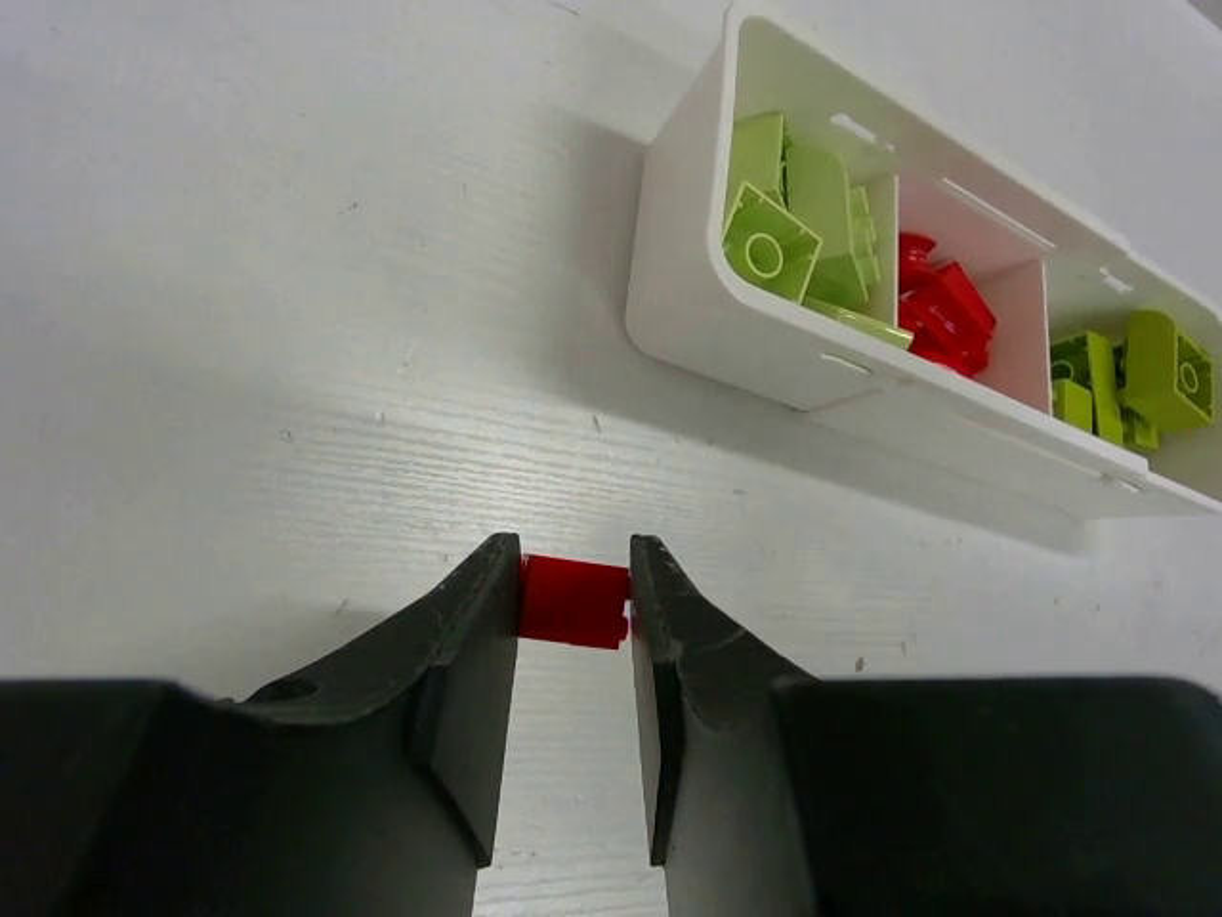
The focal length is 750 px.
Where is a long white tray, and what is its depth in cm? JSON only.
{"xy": [917, 405], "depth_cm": 24.0}
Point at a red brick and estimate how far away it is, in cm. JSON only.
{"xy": [575, 602], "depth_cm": 13.8}
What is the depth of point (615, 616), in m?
0.139
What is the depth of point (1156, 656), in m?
0.366
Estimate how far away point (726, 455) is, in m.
0.255
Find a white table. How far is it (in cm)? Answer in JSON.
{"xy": [287, 287], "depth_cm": 19.4}
